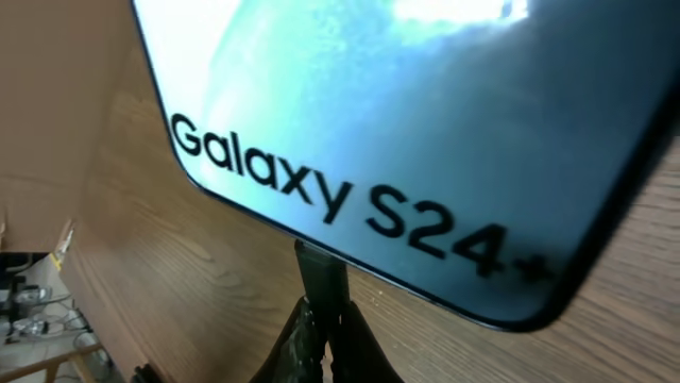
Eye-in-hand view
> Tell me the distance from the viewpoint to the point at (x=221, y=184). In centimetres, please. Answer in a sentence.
Looking through the camera, the point at (x=221, y=184) is about 7.2 centimetres away.
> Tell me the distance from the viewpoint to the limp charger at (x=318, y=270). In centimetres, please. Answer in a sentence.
Looking through the camera, the limp charger at (x=318, y=270) is about 7.9 centimetres away.
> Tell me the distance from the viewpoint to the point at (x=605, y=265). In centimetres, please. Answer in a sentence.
Looking through the camera, the point at (x=605, y=265) is about 24.0 centimetres away.
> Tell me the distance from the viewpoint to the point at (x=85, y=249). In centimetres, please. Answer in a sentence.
Looking through the camera, the point at (x=85, y=249) is about 68.2 centimetres away.
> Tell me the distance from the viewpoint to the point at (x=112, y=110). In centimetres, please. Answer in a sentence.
Looking through the camera, the point at (x=112, y=110) is about 70.9 centimetres away.
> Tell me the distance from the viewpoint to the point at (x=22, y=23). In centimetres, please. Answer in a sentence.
Looking through the camera, the point at (x=22, y=23) is about 58.3 centimetres away.
